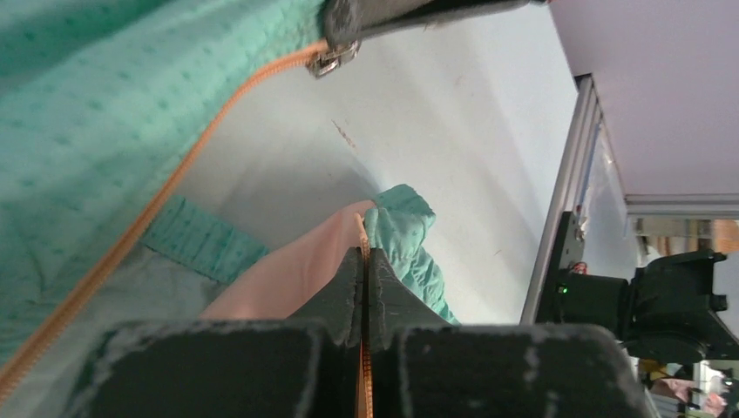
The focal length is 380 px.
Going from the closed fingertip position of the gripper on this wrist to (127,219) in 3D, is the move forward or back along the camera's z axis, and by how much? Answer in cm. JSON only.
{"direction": "back", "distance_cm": 3.4}

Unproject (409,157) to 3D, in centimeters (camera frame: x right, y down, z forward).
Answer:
(2.3, -3.3, 23.6)

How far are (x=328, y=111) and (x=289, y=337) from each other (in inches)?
6.64

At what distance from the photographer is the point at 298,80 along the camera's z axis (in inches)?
6.93

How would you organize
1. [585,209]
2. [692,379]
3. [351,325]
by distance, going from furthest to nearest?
[692,379]
[585,209]
[351,325]

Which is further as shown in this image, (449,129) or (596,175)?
(596,175)

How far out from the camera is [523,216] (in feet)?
1.187

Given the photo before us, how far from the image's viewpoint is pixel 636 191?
66.5cm

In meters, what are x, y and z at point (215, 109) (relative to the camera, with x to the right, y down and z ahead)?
(-0.053, -0.034, 0.126)

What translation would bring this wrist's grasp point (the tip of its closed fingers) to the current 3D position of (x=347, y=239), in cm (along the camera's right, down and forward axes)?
(-0.8, -0.5, 0.8)

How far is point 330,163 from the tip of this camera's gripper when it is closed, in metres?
0.062

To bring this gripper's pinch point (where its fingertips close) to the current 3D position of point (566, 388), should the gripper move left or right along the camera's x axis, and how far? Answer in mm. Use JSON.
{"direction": "right", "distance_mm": 18}

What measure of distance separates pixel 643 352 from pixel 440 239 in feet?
0.750

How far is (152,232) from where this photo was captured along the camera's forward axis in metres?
0.130

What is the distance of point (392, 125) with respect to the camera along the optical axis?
0.225 m

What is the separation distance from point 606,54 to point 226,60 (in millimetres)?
525

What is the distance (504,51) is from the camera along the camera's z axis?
330 mm

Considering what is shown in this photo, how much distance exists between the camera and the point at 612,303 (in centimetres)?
35.2

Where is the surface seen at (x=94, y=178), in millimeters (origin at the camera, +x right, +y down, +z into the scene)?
(-76, -9, 101)

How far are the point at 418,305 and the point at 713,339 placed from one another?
0.339 meters

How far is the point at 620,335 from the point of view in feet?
1.105

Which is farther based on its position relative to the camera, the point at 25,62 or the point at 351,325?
the point at 25,62

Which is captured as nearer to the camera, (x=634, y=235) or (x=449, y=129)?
(x=449, y=129)

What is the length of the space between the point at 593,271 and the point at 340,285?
1.761 feet

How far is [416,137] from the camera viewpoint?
0.241 m

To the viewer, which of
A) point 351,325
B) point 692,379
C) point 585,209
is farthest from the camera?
point 692,379

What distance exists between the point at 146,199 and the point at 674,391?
8.213 feet
